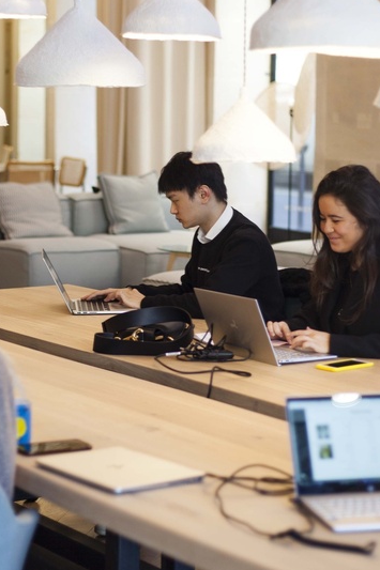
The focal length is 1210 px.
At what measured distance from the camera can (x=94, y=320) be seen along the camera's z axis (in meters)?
4.32

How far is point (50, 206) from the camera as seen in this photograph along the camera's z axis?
9331 millimetres

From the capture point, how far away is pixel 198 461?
100 inches

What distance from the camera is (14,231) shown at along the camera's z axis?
356 inches

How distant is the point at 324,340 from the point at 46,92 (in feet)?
36.0

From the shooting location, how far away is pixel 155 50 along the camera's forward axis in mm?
10438

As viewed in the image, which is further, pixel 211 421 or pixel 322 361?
pixel 322 361

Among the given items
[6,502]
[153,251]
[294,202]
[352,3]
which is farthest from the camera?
[294,202]

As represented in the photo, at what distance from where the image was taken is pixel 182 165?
4326 millimetres

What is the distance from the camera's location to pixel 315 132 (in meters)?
9.35

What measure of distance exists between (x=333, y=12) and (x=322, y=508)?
3.83 ft

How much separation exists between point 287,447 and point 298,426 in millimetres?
420

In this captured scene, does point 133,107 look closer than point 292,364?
No

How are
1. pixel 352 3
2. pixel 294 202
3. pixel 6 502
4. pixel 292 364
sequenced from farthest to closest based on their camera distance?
1. pixel 294 202
2. pixel 292 364
3. pixel 352 3
4. pixel 6 502

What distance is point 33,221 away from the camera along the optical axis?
916cm

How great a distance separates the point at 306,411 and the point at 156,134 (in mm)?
8476

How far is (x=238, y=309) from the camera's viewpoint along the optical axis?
11.9 feet

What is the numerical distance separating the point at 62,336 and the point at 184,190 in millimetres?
734

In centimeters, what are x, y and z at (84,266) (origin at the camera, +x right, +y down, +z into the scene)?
(-78, -13, 889)

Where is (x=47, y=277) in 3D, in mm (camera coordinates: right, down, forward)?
(-1018, -54, 8639)

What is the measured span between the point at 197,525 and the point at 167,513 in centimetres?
8

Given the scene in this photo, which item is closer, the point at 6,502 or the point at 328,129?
the point at 6,502

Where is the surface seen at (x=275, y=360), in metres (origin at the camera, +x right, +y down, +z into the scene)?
(0.25, 0.22, 3.58)
